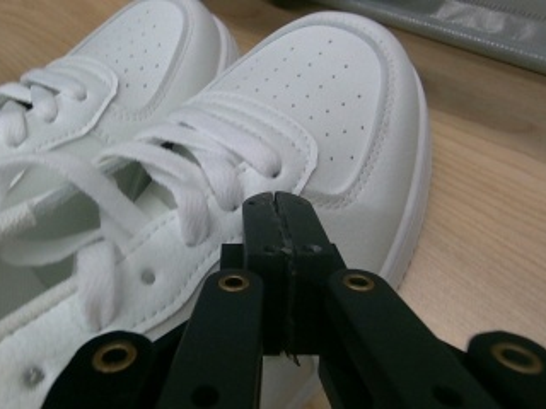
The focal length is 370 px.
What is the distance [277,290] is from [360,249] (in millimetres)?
54

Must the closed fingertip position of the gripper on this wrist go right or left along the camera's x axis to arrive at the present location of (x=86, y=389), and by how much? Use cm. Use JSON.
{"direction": "left", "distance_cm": 2.5}

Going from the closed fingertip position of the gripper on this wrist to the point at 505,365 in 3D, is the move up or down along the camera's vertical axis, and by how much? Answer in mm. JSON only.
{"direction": "down", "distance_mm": 17}

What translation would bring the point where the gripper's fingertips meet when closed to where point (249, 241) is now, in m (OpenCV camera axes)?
(-0.005, 0.002, -0.030)

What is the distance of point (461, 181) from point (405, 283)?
53mm

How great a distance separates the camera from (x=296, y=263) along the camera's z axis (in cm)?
7.7

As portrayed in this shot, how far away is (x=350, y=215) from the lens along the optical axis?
0.123 meters

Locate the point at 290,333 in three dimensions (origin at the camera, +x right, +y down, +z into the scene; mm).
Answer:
(4, 27, 78)

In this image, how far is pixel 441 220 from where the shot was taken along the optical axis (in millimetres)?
162

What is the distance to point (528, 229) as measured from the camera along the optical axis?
153mm

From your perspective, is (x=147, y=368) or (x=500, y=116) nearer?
(x=147, y=368)

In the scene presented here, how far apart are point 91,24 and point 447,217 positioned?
303 millimetres

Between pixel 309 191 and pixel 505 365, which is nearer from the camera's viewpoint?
pixel 505 365

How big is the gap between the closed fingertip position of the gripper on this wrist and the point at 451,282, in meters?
0.083

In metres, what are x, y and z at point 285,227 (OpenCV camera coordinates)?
(0.003, 0.006, 0.089)

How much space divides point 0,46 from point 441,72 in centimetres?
36.1

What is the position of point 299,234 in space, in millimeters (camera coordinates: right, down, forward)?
(6, 7, 85)

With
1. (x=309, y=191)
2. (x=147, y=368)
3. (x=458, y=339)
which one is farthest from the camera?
(x=458, y=339)

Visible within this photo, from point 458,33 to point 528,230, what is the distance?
0.107m

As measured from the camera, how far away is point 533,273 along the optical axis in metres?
0.146

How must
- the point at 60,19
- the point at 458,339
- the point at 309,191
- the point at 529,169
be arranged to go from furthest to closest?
the point at 60,19
the point at 529,169
the point at 458,339
the point at 309,191

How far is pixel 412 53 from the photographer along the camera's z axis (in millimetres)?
205

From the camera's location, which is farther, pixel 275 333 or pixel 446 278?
pixel 446 278

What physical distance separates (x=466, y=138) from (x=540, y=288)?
0.230ft

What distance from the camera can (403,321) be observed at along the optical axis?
63mm

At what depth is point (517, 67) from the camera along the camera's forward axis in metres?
0.187

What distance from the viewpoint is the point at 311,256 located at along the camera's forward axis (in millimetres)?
78
